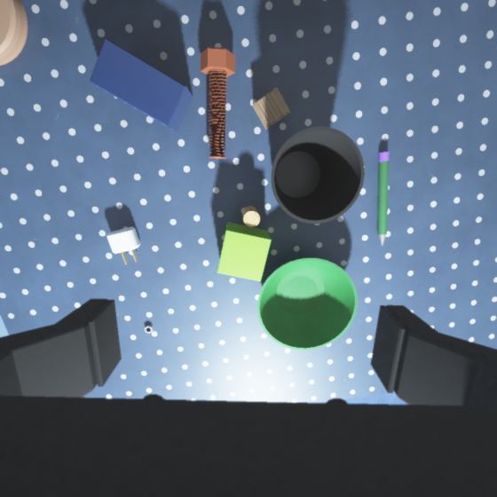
Ignoring sideways offset, the charger located at (124, 241) is ahead of the fingertips along the tool axis by 24 cm.
Measured left/right from the fingertips, the bolt located at (216, 71) sits 3 cm to the left.
The planar move that aligns the end effector with the cup located at (318, 175) is 8 cm to the right and 4 cm up.
The cube located at (271, 108) is positioned to the gripper's right.
In this image, the block located at (140, 85) sits on the gripper's left.
The side of the gripper that the bowl located at (307, 303) is on is the right.
